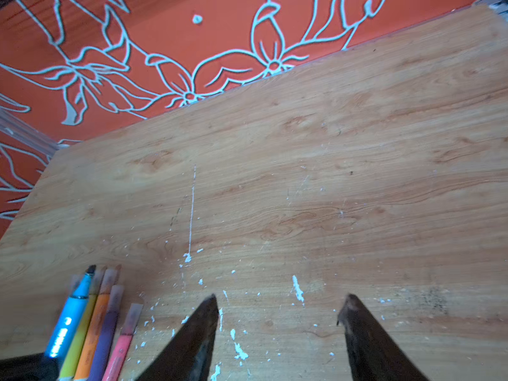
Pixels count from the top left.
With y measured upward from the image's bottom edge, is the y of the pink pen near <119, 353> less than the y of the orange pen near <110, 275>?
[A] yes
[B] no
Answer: [A] yes
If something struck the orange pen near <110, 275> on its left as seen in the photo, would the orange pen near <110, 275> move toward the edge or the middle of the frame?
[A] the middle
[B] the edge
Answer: [A] the middle
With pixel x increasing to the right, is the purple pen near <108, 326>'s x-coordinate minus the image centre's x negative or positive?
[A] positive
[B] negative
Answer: [B] negative
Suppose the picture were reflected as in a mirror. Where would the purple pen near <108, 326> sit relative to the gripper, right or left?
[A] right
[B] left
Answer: [A] right
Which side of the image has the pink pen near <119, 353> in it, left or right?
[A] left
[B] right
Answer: [A] left
